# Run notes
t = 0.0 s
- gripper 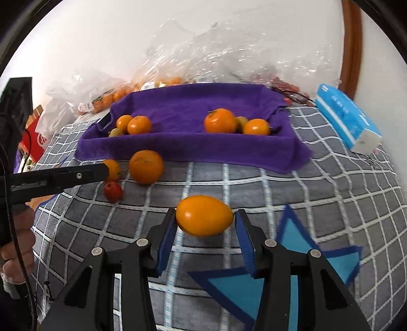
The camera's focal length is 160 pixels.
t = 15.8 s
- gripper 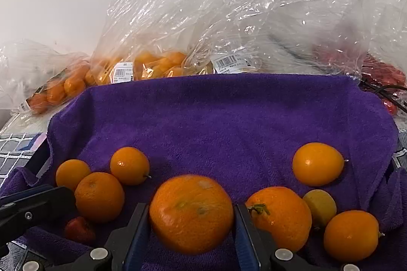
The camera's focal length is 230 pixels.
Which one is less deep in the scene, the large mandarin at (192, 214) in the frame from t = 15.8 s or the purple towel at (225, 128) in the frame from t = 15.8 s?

When the large mandarin at (192, 214) in the frame from t = 15.8 s and the purple towel at (225, 128) in the frame from t = 15.8 s are compared by distance to the camera, the closer is the large mandarin.

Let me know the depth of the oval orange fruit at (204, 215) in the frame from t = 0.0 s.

The oval orange fruit at (204, 215) in the frame from t = 0.0 s lies at roughly 10.3 centimeters from the camera.

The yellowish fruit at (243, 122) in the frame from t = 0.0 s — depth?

The scene depth at the yellowish fruit at (243, 122) in the frame from t = 0.0 s is 21.0 centimeters.

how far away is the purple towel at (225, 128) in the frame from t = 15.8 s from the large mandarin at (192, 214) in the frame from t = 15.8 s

Measured point to point, the large mandarin at (192, 214) in the frame from t = 15.8 s and the purple towel at (225, 128) in the frame from t = 15.8 s are 13.8 centimeters apart.

